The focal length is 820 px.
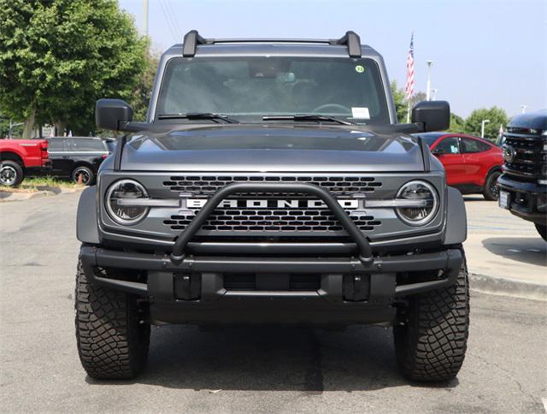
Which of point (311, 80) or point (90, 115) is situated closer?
point (311, 80)

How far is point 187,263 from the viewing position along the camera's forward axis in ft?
13.0

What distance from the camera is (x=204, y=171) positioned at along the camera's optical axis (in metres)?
4.05

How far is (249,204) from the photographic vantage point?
403 centimetres

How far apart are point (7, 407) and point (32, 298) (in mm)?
3162

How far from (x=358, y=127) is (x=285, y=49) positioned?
1082 millimetres

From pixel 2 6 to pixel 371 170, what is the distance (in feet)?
107

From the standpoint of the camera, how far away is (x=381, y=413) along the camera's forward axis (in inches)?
162

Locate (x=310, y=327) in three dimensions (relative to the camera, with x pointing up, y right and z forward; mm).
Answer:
(-640, 198, 4383)

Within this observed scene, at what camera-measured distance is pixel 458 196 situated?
173 inches

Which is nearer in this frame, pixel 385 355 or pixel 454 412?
pixel 454 412

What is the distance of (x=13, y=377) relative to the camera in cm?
475

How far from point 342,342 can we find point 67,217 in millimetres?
10081

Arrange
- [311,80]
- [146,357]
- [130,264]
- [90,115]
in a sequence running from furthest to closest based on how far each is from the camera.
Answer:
[90,115] → [311,80] → [146,357] → [130,264]

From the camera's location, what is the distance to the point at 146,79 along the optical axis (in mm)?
61750

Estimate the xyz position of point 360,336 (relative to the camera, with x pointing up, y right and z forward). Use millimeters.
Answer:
(-920, 616, 5844)

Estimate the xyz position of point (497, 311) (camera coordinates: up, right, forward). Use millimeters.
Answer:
(-874, 1866, 6867)

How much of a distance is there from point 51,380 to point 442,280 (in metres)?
2.26

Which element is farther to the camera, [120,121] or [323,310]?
[120,121]

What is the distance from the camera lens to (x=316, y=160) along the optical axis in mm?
4094

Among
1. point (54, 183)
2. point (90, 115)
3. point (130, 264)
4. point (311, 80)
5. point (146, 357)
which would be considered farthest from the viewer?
point (90, 115)

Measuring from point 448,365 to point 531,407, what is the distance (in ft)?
1.55

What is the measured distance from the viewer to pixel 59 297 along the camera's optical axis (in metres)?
7.29
